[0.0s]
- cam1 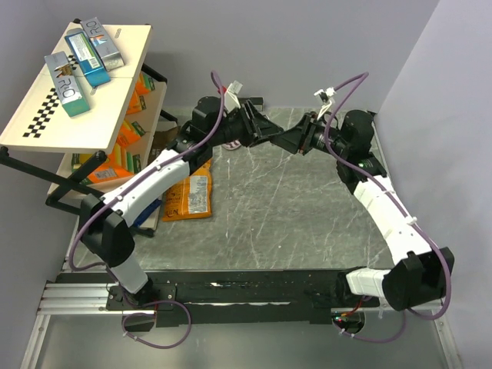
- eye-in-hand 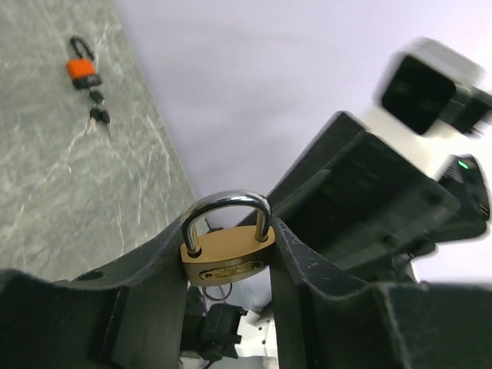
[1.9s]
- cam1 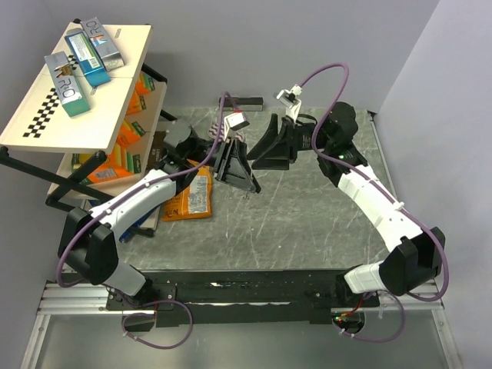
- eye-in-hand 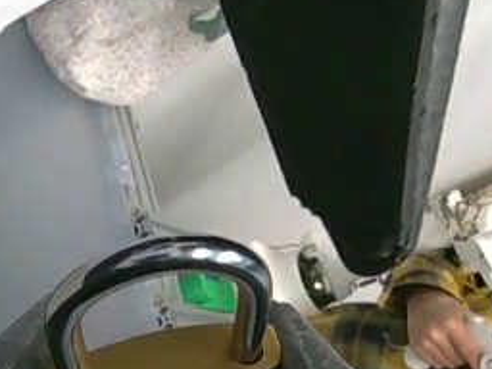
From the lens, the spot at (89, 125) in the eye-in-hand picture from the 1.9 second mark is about 94.0 centimeters away.
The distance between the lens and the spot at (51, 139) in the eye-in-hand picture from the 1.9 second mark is 84.1 centimeters.
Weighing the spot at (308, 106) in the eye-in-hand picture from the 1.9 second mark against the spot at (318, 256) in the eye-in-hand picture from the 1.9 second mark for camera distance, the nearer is the spot at (308, 106) in the eye-in-hand picture from the 1.9 second mark.
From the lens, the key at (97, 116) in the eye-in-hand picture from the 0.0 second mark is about 50.6 centimeters away.
